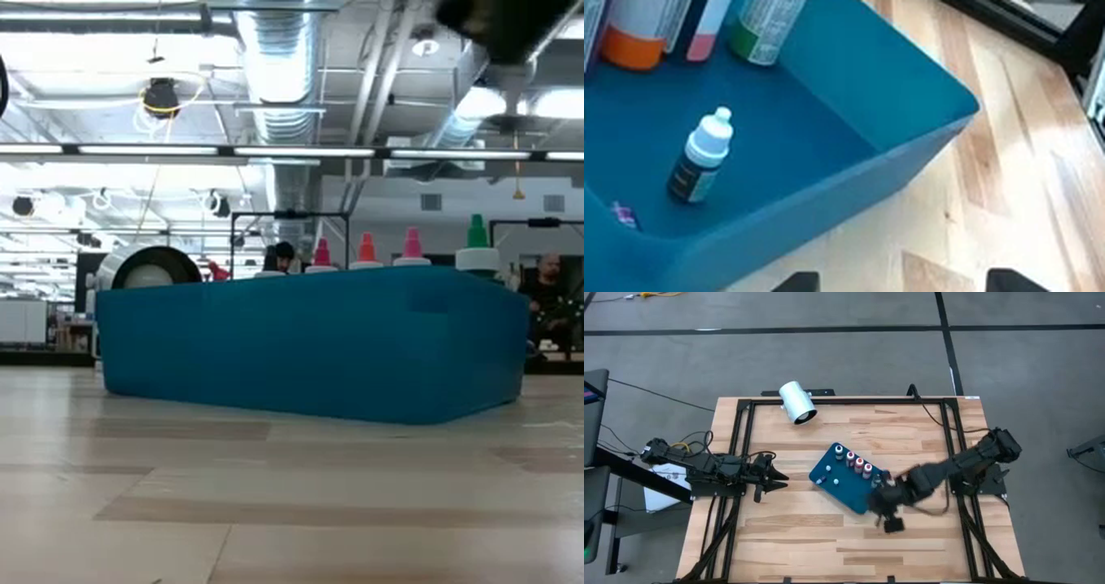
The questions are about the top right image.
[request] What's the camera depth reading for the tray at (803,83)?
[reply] I'd estimate 44.6 centimeters.
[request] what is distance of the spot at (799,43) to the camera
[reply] 44.5 centimeters.
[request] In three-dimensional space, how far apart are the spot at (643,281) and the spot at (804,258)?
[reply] I get 11.9 centimeters.
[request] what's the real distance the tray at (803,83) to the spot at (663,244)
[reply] Straight line: 26.4 centimeters.
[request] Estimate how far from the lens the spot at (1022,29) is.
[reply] Somewhere near 78.1 centimeters.
